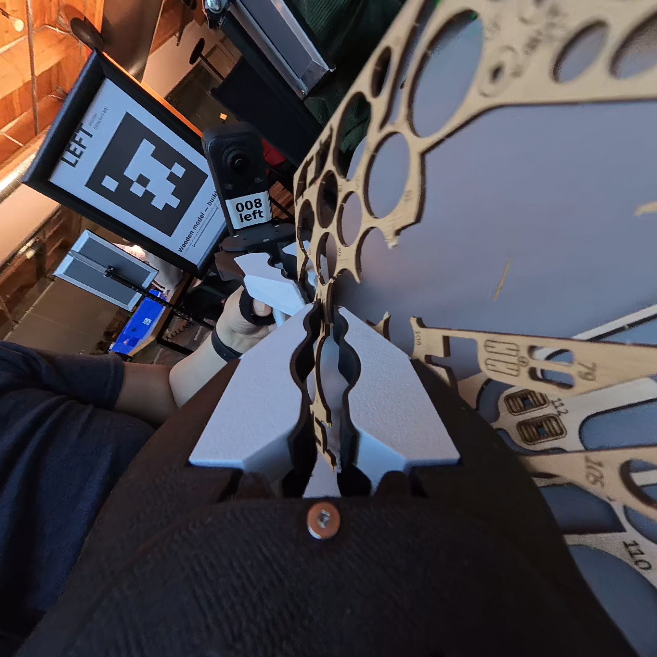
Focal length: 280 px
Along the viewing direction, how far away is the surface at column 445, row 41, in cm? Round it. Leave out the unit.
36
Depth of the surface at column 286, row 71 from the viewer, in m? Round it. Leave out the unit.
0.43
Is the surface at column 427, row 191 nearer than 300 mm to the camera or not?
yes
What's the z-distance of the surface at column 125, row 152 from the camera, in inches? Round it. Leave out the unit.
20
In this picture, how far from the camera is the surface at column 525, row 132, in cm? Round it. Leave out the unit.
17
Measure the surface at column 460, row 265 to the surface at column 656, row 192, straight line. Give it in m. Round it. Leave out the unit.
0.07
